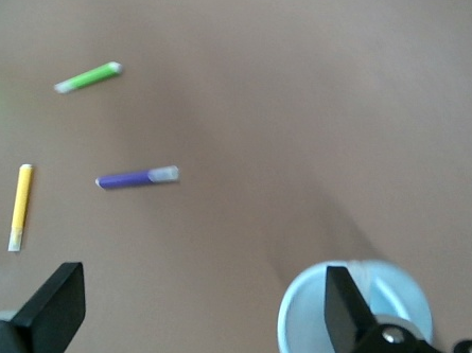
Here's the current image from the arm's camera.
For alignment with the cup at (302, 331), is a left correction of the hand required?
No
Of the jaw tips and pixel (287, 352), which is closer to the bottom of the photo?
Pixel (287, 352)
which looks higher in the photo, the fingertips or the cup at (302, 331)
The fingertips
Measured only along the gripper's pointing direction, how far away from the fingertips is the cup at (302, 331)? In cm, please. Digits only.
11.8
